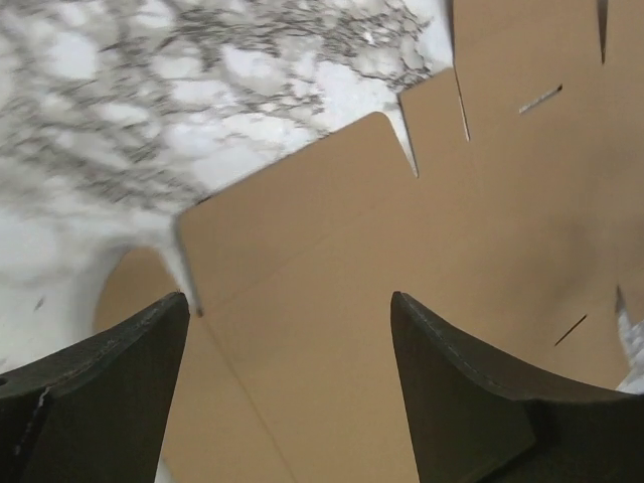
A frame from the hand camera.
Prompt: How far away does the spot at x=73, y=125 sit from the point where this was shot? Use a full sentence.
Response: From the viewpoint of this photo, the spot at x=73, y=125 is 19.9 cm away.

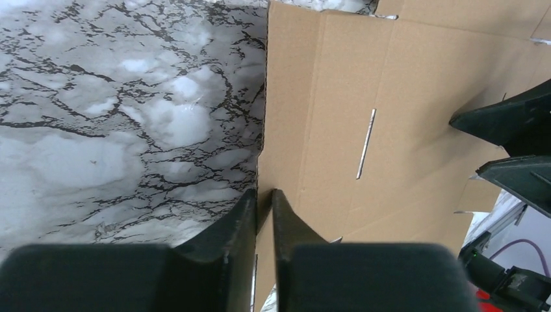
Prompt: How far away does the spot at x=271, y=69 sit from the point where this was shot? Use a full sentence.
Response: From the viewpoint of this photo, the spot at x=271, y=69 is 13.4 cm away.

